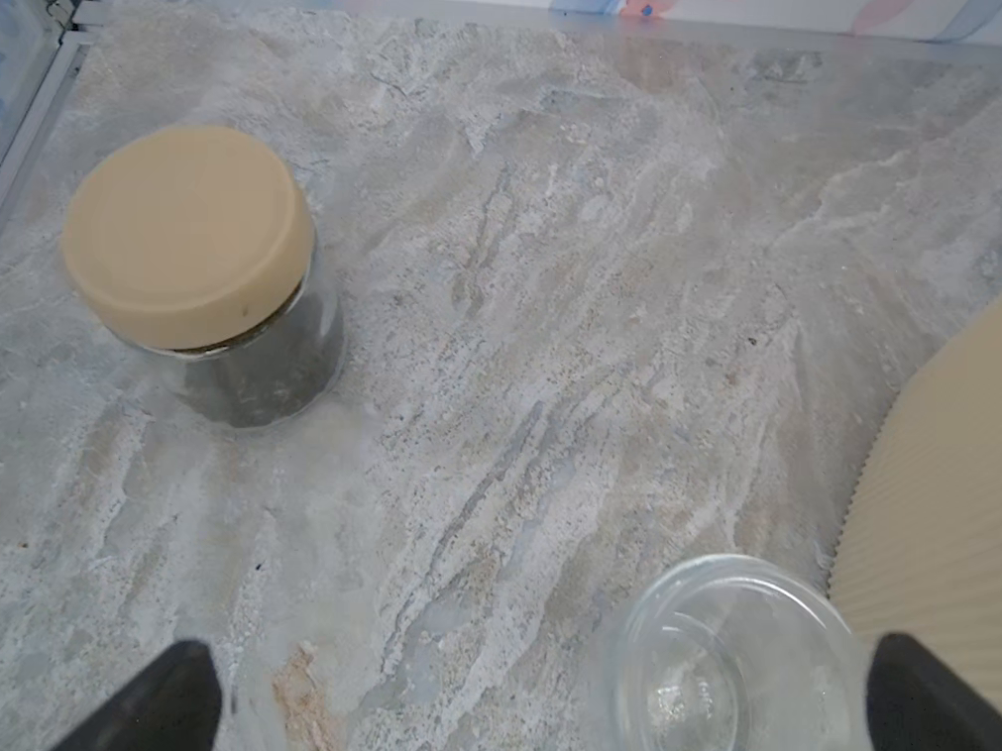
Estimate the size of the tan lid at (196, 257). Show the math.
True size ~ 8.4 cm
Edge pixels: (138, 140), (236, 335)
Apparent size = sqrt((236 - 138)**2 + (335 - 140)**2) = 218 px
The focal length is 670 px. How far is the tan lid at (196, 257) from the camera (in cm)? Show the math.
Depth = focal length * true size / apparent size = 670 * 8.4 / 218 = 25.8 cm
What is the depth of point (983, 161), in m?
0.44
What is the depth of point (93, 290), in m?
0.23
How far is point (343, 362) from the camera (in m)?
0.33
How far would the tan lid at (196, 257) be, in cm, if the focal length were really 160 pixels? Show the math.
Depth = focal length * true size / apparent size = 160 * 8.4 / 218 = 6.2 cm
